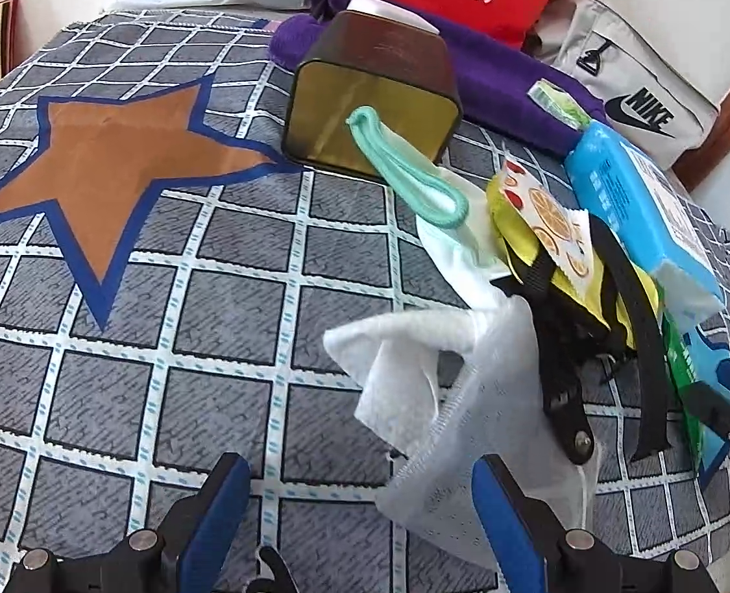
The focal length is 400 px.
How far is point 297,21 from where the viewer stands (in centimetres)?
24.8

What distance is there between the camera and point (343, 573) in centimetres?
10.2

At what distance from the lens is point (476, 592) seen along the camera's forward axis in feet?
0.35

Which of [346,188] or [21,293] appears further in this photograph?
[346,188]

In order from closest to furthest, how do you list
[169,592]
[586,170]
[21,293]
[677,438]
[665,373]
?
[169,592] → [21,293] → [665,373] → [677,438] → [586,170]

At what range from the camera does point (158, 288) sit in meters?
0.14

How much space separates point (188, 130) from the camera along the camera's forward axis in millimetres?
196

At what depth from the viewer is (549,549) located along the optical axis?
0.208 feet

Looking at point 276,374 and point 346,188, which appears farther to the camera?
point 346,188

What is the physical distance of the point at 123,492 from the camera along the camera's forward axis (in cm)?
9.7

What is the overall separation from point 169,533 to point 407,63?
0.698 ft

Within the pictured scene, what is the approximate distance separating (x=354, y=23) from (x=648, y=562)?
11.10 inches

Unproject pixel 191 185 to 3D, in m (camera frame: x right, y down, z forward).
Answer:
(-0.082, -0.055, 0.173)

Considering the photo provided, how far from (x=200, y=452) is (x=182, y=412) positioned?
0.58 inches

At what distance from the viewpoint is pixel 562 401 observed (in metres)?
0.16

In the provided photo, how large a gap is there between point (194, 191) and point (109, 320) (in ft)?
0.25

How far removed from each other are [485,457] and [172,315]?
0.12m

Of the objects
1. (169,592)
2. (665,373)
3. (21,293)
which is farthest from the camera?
(665,373)

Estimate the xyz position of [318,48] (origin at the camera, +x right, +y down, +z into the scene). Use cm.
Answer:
(-2.2, -12.3, 16.8)

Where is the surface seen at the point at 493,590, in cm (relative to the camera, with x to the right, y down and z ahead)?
(4.8, 10.4, 10.9)

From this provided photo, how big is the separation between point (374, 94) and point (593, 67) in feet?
1.44

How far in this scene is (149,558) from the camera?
0.06m
